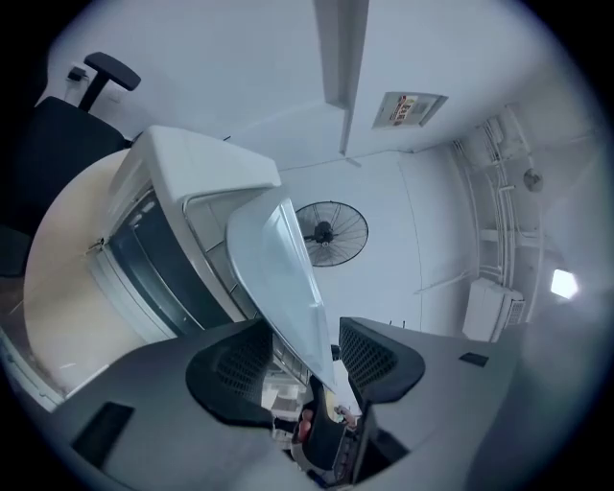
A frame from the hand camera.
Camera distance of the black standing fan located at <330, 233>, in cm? ~132 cm
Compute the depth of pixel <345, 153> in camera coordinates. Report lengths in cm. ~137 cm
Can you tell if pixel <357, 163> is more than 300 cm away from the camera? no
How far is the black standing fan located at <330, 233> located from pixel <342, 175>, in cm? ~74 cm
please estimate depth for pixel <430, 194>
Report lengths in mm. ~1414 mm
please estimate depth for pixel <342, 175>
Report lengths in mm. ~1511 mm
